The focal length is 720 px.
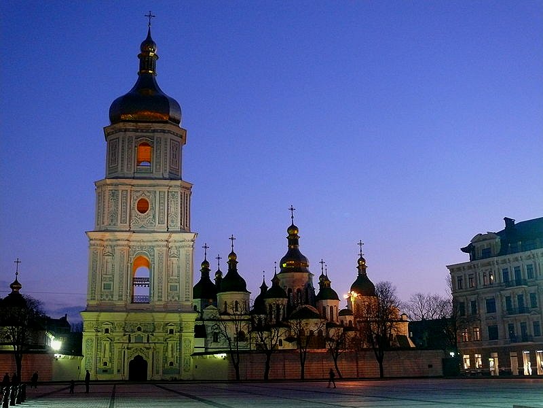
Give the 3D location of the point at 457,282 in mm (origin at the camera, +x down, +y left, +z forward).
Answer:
(7577, -18007, 69438)

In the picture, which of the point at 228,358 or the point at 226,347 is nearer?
the point at 228,358

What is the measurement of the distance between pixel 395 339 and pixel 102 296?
33.4 m

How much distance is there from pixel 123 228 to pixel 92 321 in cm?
837

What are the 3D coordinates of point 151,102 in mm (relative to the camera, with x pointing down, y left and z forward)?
(-9322, 11005, 66000)

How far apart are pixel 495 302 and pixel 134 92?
38145 millimetres

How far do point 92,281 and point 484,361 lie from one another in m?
35.5

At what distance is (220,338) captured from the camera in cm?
7594

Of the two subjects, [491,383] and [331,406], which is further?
[491,383]

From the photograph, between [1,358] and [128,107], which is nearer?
[1,358]

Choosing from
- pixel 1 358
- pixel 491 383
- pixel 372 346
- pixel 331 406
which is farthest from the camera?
pixel 372 346

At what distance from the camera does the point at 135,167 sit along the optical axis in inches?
2537

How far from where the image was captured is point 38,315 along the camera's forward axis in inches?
3036

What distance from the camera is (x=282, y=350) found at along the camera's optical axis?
60.7 metres

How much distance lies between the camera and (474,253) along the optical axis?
68.6 metres

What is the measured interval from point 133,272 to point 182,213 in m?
6.92

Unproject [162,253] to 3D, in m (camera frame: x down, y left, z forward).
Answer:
(4.30, 9.52, 62.78)

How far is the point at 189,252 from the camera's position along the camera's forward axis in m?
63.2

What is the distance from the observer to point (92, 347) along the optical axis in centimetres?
5969

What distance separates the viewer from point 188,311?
61.8 meters

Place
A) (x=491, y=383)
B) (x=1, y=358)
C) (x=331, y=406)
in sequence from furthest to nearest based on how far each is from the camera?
(x=1, y=358)
(x=491, y=383)
(x=331, y=406)

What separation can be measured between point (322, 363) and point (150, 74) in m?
31.5

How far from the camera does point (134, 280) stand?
2515 inches
